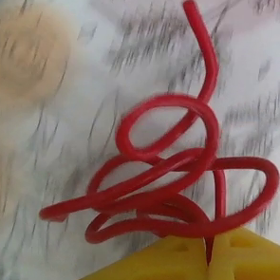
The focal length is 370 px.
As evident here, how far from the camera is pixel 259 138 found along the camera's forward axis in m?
0.104

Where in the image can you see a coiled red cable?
(170, 186)

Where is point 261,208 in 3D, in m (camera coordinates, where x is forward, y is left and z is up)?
(0.092, -0.031, -0.018)

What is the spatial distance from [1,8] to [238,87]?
2.72 inches

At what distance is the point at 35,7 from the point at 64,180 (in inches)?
1.91

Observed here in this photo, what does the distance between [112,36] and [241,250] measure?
6.5cm

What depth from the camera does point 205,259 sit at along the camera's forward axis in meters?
0.075

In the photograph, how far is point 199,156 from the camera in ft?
0.321

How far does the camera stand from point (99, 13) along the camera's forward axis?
0.339 feet

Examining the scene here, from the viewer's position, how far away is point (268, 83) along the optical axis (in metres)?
0.102

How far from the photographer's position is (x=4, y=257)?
115 millimetres

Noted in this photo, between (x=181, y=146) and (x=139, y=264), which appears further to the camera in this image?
(x=181, y=146)

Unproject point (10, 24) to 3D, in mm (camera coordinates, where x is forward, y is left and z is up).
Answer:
(106, 35, 32)

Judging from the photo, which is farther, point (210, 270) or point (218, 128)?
point (218, 128)

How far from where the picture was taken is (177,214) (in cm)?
10.1

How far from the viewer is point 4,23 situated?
106 millimetres

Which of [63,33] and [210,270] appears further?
[63,33]

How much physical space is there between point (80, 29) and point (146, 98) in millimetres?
26
